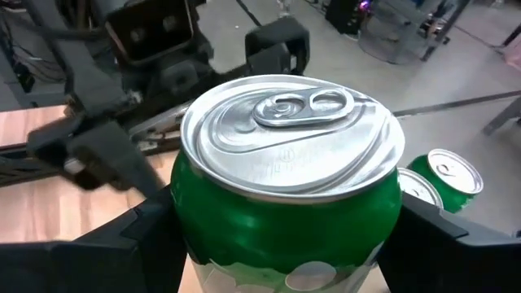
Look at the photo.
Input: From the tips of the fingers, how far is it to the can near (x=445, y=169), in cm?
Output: 22.4cm.
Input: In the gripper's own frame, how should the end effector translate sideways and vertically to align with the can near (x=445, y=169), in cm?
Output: 17.0cm right, 5.7cm down.
